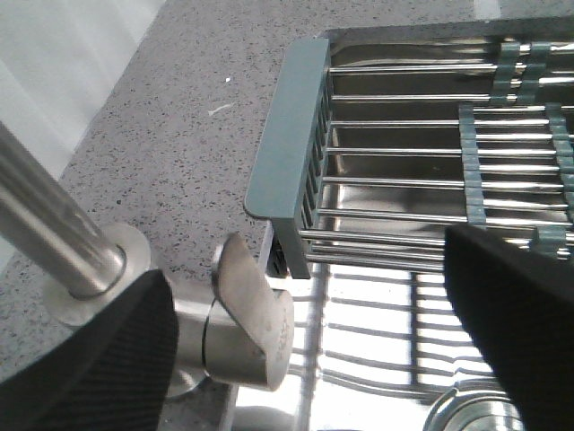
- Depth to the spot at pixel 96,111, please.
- I'd say 34.0 cm.
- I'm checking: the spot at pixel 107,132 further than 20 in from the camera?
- Nope
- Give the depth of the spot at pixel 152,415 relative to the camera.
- Its depth is about 9.7 cm.
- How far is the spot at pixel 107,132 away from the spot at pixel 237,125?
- About 9.9 cm.
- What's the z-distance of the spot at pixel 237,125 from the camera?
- Looks like 31.4 cm.
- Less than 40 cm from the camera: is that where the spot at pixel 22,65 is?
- Yep
